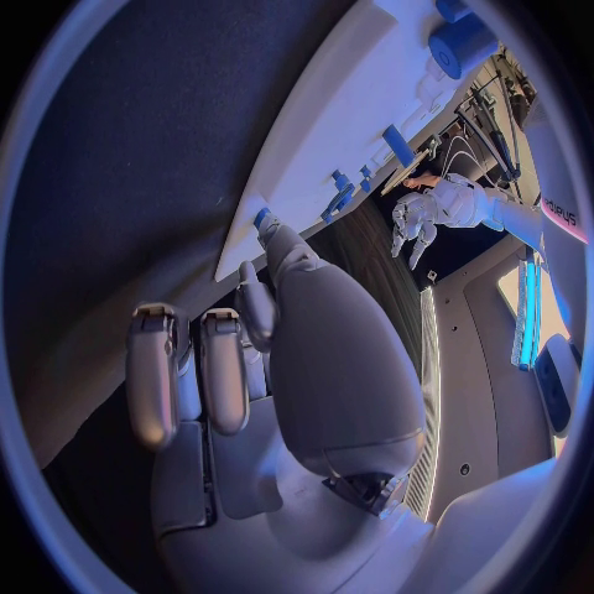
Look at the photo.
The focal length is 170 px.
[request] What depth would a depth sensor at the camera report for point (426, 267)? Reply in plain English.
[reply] Point (426, 267) sits about 2.7 m away.
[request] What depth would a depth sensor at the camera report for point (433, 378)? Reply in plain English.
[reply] Point (433, 378) sits about 1.3 m away.
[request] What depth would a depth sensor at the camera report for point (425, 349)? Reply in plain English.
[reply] Point (425, 349) sits about 1.6 m away.
